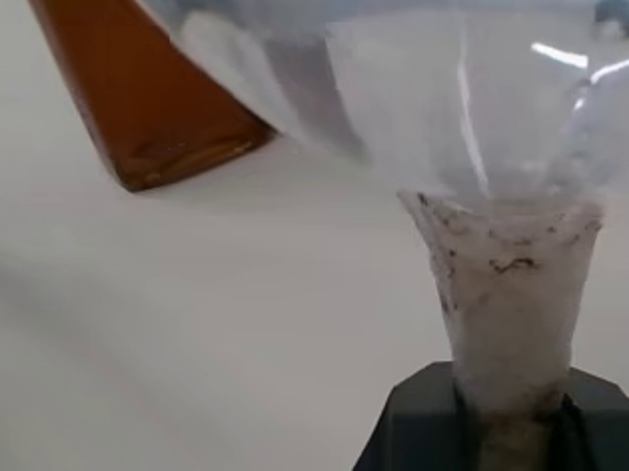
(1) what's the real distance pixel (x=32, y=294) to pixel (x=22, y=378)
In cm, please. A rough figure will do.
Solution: About 4 cm.
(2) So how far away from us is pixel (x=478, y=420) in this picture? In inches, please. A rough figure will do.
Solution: About 3 in.
